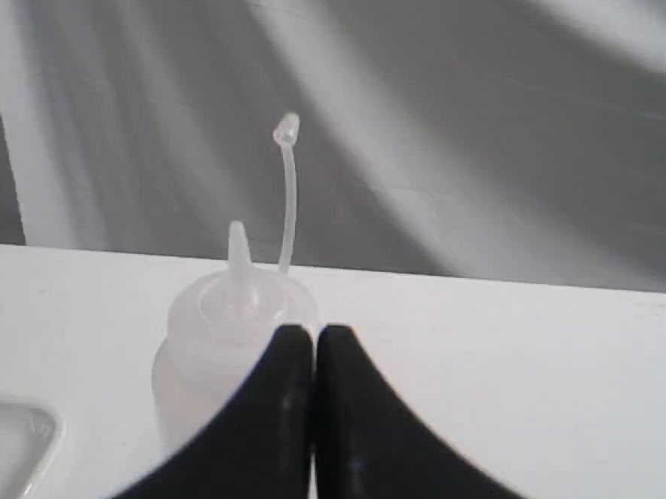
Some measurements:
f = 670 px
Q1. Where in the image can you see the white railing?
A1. I can't see the white railing here.

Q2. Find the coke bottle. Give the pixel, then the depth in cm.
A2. I don't see any coke bottle in this image.

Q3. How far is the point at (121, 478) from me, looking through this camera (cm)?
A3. 37.4 cm

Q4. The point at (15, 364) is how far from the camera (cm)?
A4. 43.9 cm

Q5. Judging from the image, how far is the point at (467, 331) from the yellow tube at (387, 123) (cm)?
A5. This image doesn't seem to have a yellow tube in it.

